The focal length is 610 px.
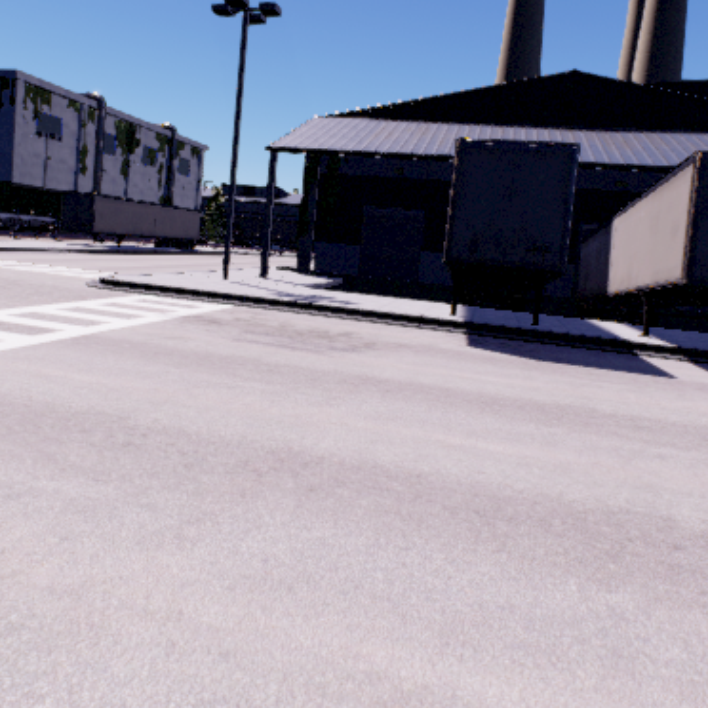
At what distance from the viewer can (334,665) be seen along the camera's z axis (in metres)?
3.03

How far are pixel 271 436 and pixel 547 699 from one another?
3.66m

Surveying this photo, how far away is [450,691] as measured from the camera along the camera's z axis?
2.96 m

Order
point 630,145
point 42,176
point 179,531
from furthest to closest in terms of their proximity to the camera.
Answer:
point 42,176, point 630,145, point 179,531

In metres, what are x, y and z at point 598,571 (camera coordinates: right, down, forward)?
(1.57, 1.39, 4.25)

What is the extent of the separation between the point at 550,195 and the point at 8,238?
41434mm

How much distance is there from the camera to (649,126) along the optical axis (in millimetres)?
26703

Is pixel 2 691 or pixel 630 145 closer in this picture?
pixel 2 691

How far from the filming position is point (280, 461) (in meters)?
5.52

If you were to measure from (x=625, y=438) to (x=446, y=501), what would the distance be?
11.4 feet

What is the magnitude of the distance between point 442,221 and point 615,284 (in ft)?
36.1

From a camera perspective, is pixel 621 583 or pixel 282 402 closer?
pixel 621 583

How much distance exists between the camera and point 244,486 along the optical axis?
16.1 ft

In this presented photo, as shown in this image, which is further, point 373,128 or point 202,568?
point 373,128

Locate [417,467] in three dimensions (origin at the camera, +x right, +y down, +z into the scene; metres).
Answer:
(0.56, 1.00, 5.78)

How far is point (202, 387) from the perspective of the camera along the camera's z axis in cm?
774

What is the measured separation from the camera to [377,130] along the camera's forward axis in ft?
87.9

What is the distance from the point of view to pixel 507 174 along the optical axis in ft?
44.4

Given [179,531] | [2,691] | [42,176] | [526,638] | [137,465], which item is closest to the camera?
[2,691]

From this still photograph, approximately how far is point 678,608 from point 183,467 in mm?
3600

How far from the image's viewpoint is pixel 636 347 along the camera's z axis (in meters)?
15.3

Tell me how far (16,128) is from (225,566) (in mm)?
66031

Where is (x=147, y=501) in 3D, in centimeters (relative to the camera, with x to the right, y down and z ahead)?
(-150, 104, 444)
